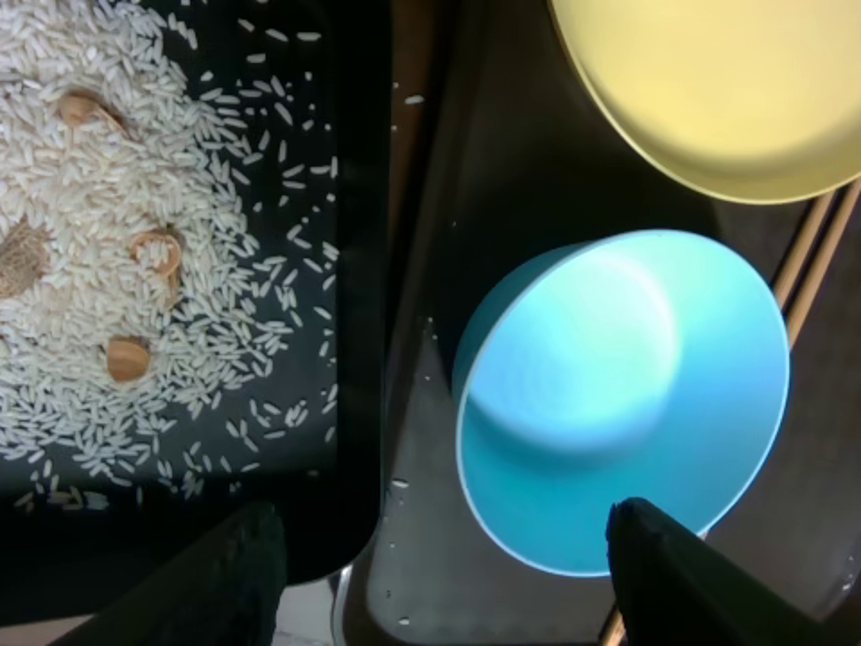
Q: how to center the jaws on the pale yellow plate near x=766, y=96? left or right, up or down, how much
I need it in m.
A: Depth aside, aligning with the pale yellow plate near x=766, y=96 needs a move of 0.12 m to the right and 0.05 m up.
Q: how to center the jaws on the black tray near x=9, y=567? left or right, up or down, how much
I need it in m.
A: Depth aside, aligning with the black tray near x=9, y=567 needs a move of 0.13 m to the left and 0.07 m down.
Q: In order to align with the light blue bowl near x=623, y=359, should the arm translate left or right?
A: The lateral correction needed for the light blue bowl near x=623, y=359 is to the right.
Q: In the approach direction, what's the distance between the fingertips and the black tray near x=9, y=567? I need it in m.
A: The approach-axis offset between the TCP and the black tray near x=9, y=567 is 0.05 m.
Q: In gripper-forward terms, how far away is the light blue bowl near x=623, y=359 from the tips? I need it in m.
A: The along-axis distance from the fingertips to the light blue bowl near x=623, y=359 works out to 0.13 m.
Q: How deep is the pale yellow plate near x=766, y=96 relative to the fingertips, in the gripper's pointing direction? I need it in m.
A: In the gripper's forward direction, the gap from the tips to the pale yellow plate near x=766, y=96 measures 0.16 m.
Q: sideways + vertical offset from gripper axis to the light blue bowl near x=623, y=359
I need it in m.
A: The alignment correction needed for the light blue bowl near x=623, y=359 in the gripper frame is 0.07 m to the right and 0.04 m down.
